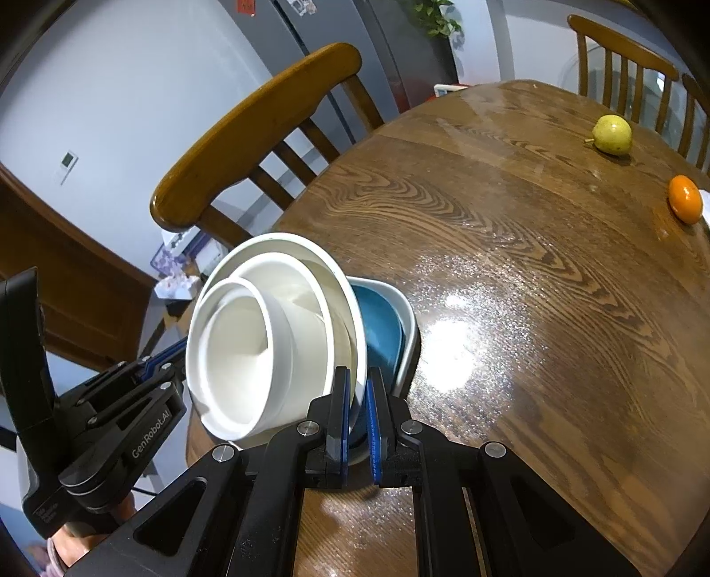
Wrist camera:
In terms of depth, which comes first from the camera: the pale rimmed dish at (408, 319) or the surface at (243, 318)? Answer: Closer: the surface at (243, 318)
For this photo, is the surface at (408, 456) or the surface at (486, 209) closer to the camera? Answer: The surface at (408, 456) is nearer the lens.
How far away from the viewer does the surface at (538, 361) sit, in meters? Answer: I'd estimate 0.170 metres.
what is distance between the surface at (416, 349) and the pale rimmed dish at (408, 319)
[meters] Answer: Estimated: 0.032 metres.
Check which of the surface at (416, 349) and the surface at (518, 393) is farther from the camera. Answer: the surface at (416, 349)
